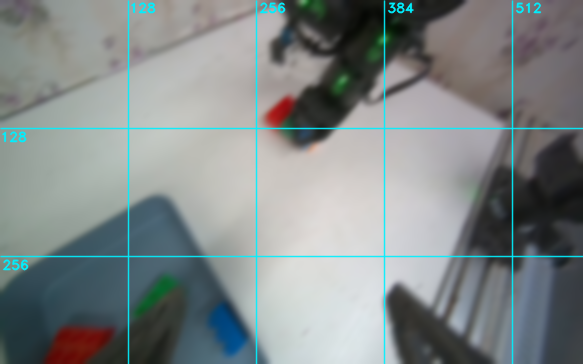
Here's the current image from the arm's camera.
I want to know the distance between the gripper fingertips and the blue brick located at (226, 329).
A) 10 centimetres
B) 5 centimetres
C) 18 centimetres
C

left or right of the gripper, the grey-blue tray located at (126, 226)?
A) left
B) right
A

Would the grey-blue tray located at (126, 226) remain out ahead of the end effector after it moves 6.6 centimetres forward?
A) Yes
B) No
A

